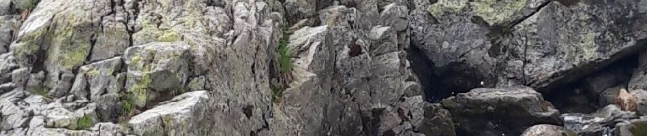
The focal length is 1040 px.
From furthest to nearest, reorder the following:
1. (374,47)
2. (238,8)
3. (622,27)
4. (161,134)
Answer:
(622,27)
(374,47)
(238,8)
(161,134)

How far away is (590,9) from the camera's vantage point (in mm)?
35935

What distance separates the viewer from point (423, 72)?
119 ft

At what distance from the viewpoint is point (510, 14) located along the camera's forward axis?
36.3 m

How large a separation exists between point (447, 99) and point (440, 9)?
7.61 m

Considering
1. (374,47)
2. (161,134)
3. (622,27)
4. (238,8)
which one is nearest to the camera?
(161,134)

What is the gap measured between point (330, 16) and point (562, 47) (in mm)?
14939

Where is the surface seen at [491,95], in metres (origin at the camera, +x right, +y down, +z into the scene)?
(4.73, 0.78, 29.03)

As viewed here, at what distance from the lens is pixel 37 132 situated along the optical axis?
1482 cm

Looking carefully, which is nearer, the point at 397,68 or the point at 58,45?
the point at 58,45

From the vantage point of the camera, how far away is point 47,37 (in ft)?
55.0

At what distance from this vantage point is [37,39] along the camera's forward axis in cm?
1673

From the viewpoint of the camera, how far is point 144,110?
16050 mm

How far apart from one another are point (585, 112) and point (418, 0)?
7007 mm

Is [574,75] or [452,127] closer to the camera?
[452,127]

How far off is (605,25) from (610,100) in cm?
285

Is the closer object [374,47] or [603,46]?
[374,47]

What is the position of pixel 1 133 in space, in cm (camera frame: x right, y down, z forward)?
(-455, 94, 1510)

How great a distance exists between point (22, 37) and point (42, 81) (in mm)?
947

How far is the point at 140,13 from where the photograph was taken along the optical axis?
17.7 m

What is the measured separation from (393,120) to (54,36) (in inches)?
399

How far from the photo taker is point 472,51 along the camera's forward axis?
3625 centimetres

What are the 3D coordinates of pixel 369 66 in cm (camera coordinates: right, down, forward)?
(110, -4, 2448)
